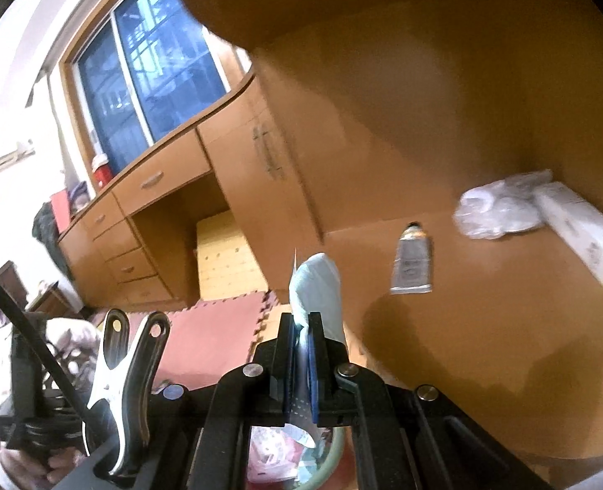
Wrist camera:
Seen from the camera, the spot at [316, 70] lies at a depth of 293 millimetres.
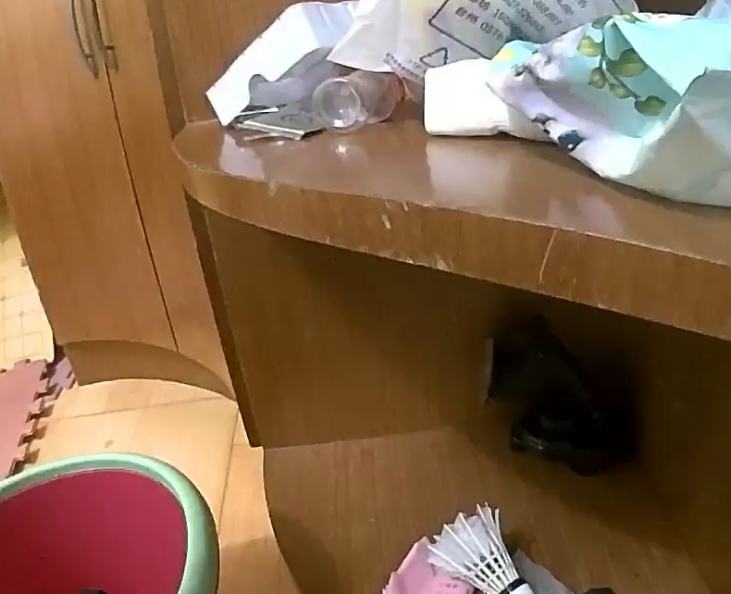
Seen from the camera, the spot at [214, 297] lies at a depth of 504 millimetres.
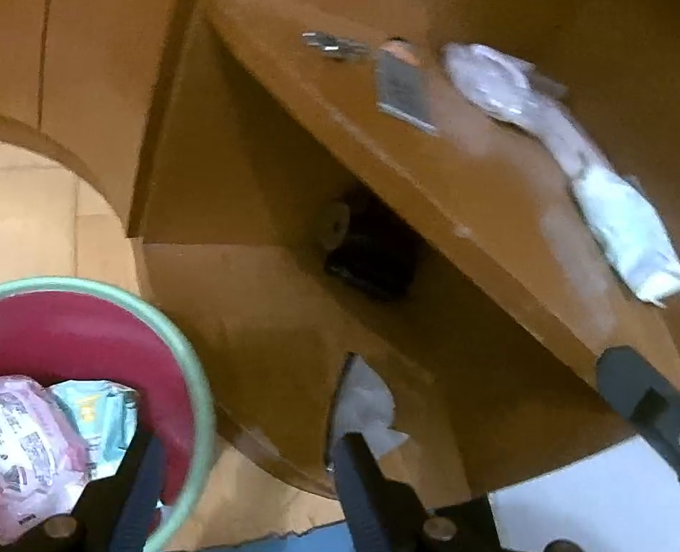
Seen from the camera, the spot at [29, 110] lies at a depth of 533 millimetres.
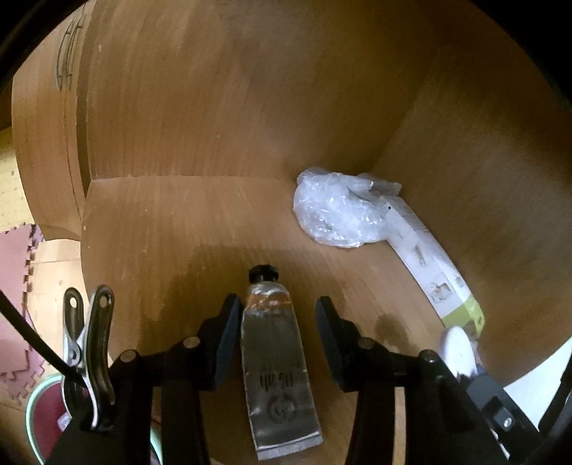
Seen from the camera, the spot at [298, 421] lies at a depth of 73 millimetres.
